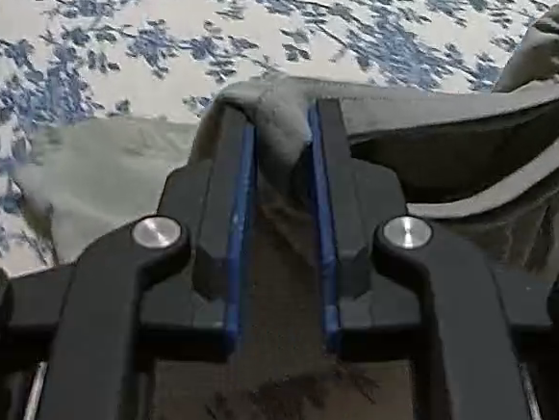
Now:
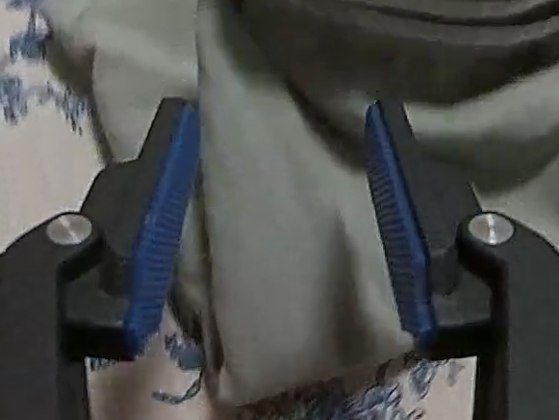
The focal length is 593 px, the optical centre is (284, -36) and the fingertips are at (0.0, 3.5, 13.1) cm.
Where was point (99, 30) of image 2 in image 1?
[55, 194]
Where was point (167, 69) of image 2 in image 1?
[103, 223]
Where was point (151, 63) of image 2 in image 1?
[93, 216]
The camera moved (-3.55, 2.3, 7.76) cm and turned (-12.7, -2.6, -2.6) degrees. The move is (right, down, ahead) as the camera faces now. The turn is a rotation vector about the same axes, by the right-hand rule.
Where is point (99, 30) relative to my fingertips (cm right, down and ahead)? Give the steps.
Same point in image 1: (55, 194)
Lens distortion: too large to triangulate
Estimated depth: about 17.6 cm
Right of the camera: about -5.7 cm
Down from the camera: about 2.0 cm
From the fingertips = (right, down, depth) - fingertips = (-5.7, 2.0, 17.6) - (0.0, 3.5, 13.1) = (-5.7, -1.5, 4.5) cm
Would the fingertips close on that exact spot? no
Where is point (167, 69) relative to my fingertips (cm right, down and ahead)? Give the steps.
Same point in image 1: (103, 223)
Lens distortion: too large to triangulate
Estimated depth: about 16.6 cm
Right of the camera = (x - centre x) * depth / focal length = (167 - 284) * 16.6 / 593 = -3.3 cm
Down from the camera = (y - centre y) * depth / focal length = (69 - (-36)) * 16.6 / 593 = 2.9 cm
From the fingertips = (right, down, depth) - fingertips = (-3.3, 2.9, 16.6) - (0.0, 3.5, 13.1) = (-3.3, -0.6, 3.5) cm
Would the fingertips close on that exact spot? no
